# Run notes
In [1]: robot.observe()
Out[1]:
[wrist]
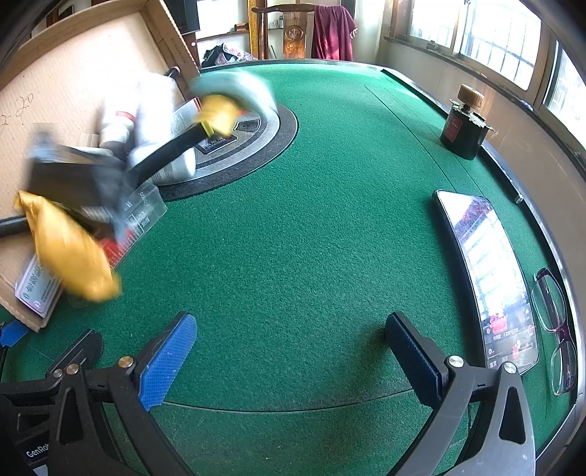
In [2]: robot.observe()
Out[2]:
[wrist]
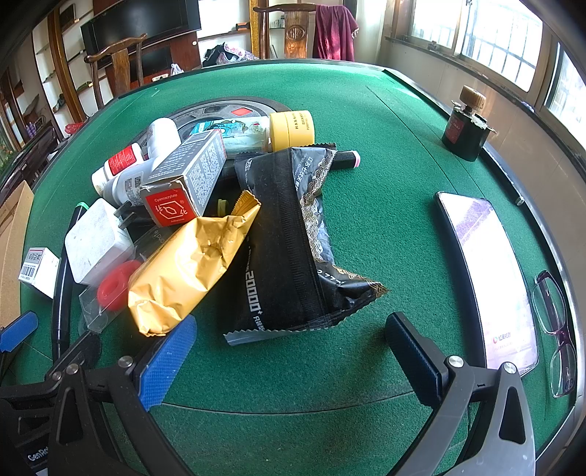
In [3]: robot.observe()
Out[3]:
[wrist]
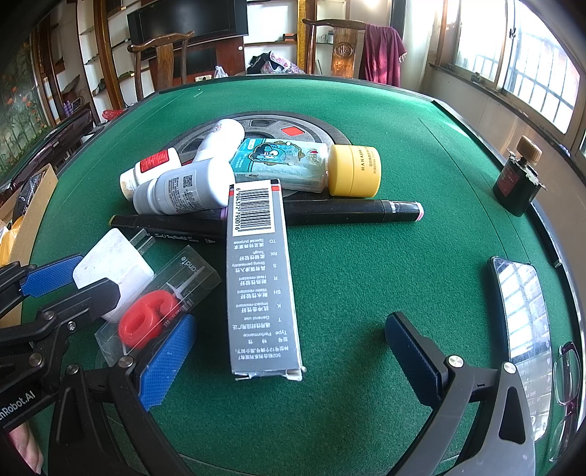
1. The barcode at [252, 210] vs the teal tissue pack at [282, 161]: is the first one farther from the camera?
No.
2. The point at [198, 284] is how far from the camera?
The camera is 11.7 cm from the point at [198, 284].
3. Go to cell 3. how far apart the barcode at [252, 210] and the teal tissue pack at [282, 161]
8.2 cm or so.
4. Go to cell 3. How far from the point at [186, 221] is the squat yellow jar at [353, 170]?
~11.9 cm
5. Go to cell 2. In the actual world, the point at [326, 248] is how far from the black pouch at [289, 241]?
I get 4.6 cm.
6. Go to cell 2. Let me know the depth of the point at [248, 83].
I'd say 32.9 cm.
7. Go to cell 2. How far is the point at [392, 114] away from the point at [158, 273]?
approx 33.5 cm
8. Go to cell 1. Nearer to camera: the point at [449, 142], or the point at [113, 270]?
The point at [113, 270] is the nearer one.
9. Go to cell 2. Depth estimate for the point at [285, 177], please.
Depth: 10.6 cm.
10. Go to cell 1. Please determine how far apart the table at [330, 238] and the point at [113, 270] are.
It comes to 15.8 cm.
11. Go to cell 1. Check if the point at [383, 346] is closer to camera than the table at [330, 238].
Yes.
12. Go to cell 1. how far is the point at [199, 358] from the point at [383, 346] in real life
Estimated: 9.7 cm.
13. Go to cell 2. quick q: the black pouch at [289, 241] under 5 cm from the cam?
No.
